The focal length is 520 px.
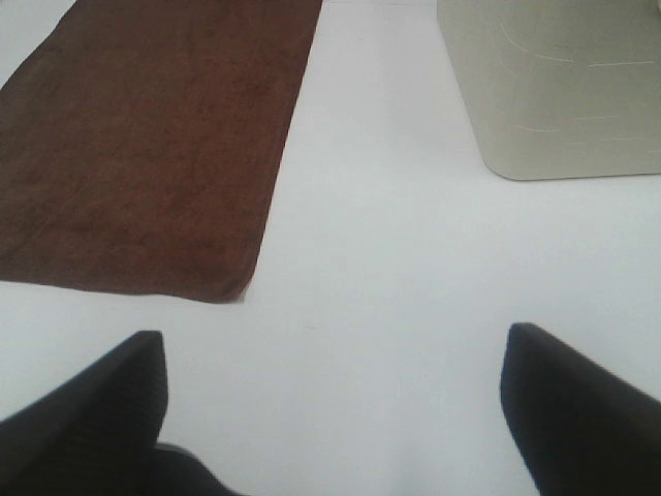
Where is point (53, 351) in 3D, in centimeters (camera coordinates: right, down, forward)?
(-19.8, 8.7, 37.3)

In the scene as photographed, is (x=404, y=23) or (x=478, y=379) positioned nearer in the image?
(x=478, y=379)

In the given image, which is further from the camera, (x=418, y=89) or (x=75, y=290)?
(x=418, y=89)

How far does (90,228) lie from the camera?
0.44 m

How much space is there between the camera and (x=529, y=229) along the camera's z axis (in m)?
0.43

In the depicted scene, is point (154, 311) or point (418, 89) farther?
point (418, 89)

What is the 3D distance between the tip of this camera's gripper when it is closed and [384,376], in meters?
0.25

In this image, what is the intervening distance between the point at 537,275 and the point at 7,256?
1.389 ft

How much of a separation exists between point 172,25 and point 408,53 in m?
0.29

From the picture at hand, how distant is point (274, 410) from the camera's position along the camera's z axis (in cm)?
34.3

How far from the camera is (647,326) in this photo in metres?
0.37

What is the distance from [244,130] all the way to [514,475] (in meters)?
0.37

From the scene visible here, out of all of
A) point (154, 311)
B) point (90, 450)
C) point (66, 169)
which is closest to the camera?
point (90, 450)

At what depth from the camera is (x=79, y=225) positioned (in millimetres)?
443

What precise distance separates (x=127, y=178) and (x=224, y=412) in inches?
9.63

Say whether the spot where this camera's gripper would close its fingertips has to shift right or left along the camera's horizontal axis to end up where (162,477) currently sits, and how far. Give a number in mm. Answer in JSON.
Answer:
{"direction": "left", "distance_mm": 102}

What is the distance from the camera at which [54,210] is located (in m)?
0.45

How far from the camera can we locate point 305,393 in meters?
0.35

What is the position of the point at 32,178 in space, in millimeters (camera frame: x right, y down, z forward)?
(-274, -48, 479)

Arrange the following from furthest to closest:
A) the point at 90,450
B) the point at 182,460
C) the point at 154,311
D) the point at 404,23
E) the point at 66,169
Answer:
1. the point at 404,23
2. the point at 66,169
3. the point at 154,311
4. the point at 182,460
5. the point at 90,450

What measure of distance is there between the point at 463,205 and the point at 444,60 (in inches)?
8.34

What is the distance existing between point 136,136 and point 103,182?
6.3 cm

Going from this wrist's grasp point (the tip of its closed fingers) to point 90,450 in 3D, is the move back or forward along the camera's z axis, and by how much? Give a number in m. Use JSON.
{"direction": "back", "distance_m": 0.035}

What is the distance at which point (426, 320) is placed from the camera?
38.0 centimetres

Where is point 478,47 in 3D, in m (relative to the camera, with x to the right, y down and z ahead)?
(0.132, -0.164, 0.465)

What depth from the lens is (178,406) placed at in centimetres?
34.6

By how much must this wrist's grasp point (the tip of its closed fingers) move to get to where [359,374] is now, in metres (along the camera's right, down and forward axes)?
(0.020, 0.068, 0.235)
